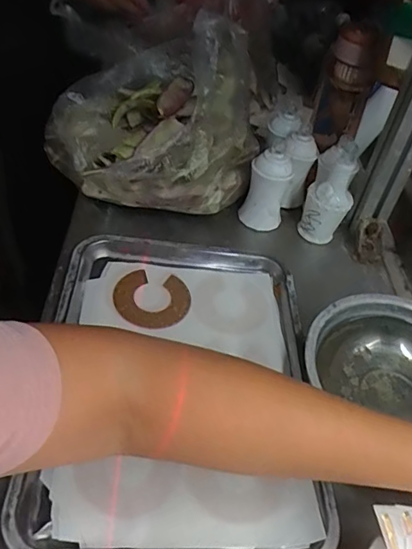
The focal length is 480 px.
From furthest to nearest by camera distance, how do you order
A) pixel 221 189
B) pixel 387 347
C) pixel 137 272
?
pixel 221 189 → pixel 137 272 → pixel 387 347

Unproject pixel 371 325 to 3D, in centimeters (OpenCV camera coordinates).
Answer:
(18.0, 5.5, 52.2)

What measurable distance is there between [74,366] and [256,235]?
43.7cm

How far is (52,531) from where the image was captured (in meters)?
0.365

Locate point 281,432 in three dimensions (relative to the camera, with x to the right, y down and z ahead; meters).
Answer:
(0.044, 0.091, 0.280)

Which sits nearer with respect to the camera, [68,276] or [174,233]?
[68,276]

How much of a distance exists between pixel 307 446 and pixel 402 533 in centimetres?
13.1

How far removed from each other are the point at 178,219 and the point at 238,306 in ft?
0.539

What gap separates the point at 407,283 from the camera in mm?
685

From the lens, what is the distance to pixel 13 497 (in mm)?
367

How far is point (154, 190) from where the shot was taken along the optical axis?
24.51 inches

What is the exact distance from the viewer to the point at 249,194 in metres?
0.663

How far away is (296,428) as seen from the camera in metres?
0.282

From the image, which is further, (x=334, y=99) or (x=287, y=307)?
(x=334, y=99)

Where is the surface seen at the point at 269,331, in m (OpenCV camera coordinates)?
(0.071, 0.064, 0.537)

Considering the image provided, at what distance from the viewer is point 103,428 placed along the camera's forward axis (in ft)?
0.894

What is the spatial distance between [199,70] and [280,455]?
50.4 cm

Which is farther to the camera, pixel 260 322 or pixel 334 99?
pixel 334 99

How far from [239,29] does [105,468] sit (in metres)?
0.585

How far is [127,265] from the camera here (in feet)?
1.885

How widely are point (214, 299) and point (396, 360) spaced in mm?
208

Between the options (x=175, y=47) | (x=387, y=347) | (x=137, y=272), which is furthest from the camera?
(x=175, y=47)

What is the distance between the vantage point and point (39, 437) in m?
0.241
